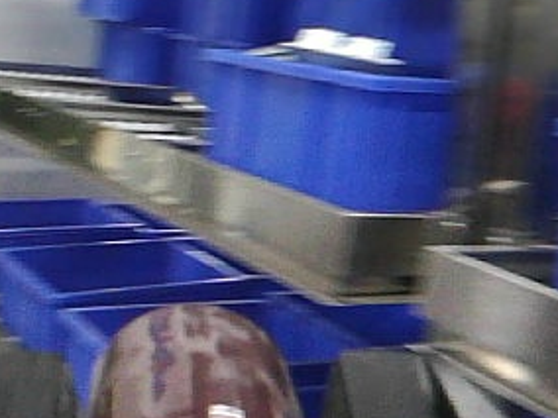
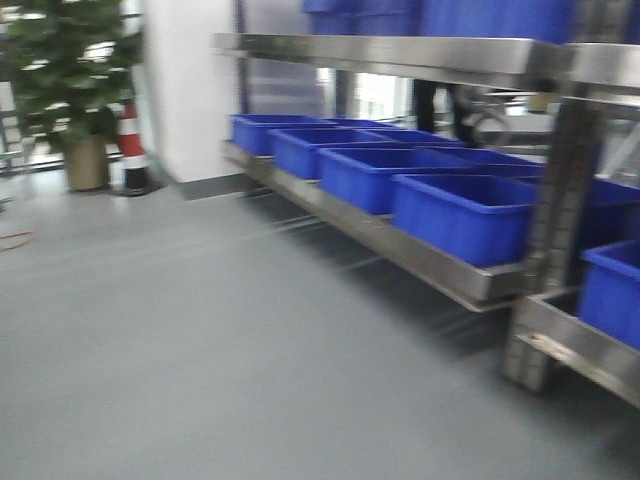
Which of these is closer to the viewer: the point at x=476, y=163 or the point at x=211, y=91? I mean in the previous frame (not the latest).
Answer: The point at x=476, y=163 and the point at x=211, y=91 differ in depth, and the closer of them is the point at x=476, y=163.
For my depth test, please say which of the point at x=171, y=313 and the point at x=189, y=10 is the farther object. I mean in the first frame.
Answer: Of the point at x=171, y=313 and the point at x=189, y=10, the one farther from the camera is the point at x=189, y=10.
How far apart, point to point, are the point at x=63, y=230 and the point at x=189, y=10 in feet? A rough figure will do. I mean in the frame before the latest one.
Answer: Between the point at x=63, y=230 and the point at x=189, y=10, the distance is 2 feet.
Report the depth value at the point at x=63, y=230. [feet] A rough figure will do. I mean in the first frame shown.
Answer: The point at x=63, y=230 appears at a camera distance of 7 feet.
